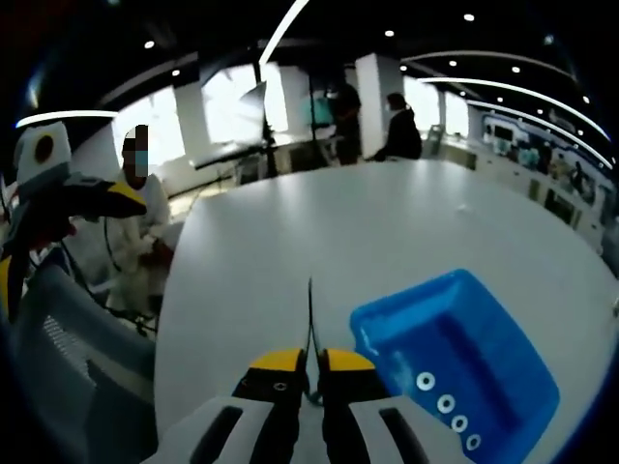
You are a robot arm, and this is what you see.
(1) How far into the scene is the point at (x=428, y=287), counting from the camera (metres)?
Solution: around 0.147 m
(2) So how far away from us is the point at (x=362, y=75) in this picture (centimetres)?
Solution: around 273.0 cm
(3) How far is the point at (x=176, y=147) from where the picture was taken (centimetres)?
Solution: around 295.9 cm
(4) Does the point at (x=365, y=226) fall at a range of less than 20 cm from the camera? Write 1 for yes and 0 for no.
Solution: 0
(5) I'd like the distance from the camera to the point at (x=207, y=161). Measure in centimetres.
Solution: around 55.2 cm
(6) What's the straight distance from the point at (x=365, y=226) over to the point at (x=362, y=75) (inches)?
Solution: around 159.2 in
